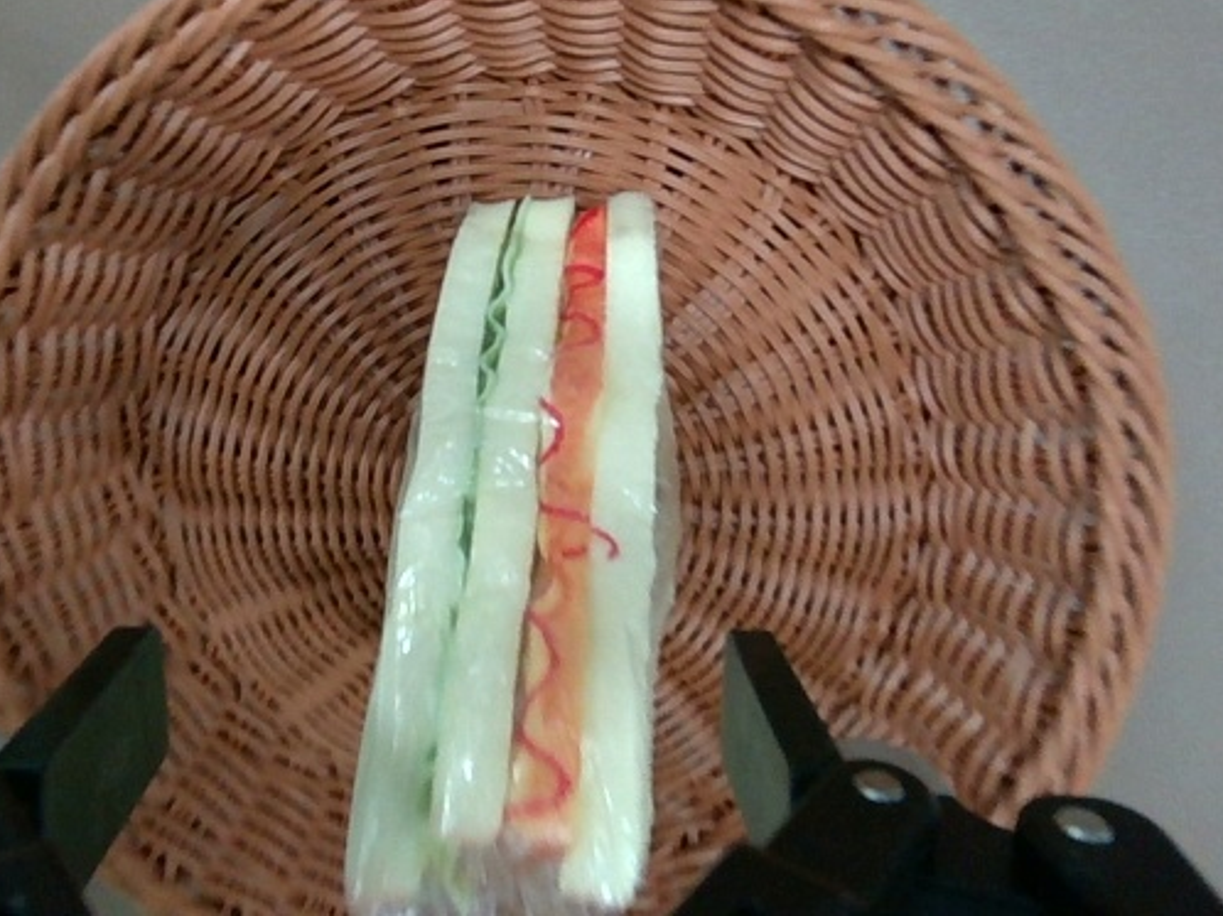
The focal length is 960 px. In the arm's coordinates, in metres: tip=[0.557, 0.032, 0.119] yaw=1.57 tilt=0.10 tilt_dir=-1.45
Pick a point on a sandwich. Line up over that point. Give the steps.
Sandwich: at (529, 524)
Where the gripper would land: (460, 616)
Error right in the image ~ 0.012 m
Error up in the image ~ 0.013 m
Image right, in the arm's axes = (cos(yaw), sin(yaw)) = (cos(1.57), sin(1.57)) = (0.001, 1.000)
Image up, in the arm's axes = (-sin(yaw), cos(yaw)) = (-1.000, 0.001)
Move = error right * image right + error up * image up = 0.012 * (0.001, 1.000) + 0.013 * (-1.000, 0.001) = (-0.013, 0.012) m
New position = tip + move = (0.557, 0.032) + (-0.013, 0.012) = (0.544, 0.044) m
Distance to move = sqrt((-0.013)**2 + 0.012**2) = 0.018 m
Already lined up (within 0.02 m)? 0.018 < 0.02, so yes
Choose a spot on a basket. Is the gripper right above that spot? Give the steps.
Basket: at (222, 229)
Where the gripper would land: (460, 616)
Error right in the image ~ -0.079 m
Error up in the image ~ 0.065 m
Image right, in the arm's axes = (cos(yaw), sin(yaw)) = (cos(1.57), sin(1.57)) = (0.001, 1.000)
Image up, in the arm's axes = (-sin(yaw), cos(yaw)) = (-1.000, 0.001)
Move = error right * image right + error up * image up = -0.079 * (0.001, 1.000) + 0.065 * (-1.000, 0.001) = (-0.065, -0.079) m
New position = tip + move = (0.557, 0.032) + (-0.065, -0.079) = (0.492, -0.047) m
Distance to move = sqrt((-0.065)**2 + (-0.079)**2) = 0.102 m
Lined up (within 0.02 m)? 0.102 >= 0.02, so no
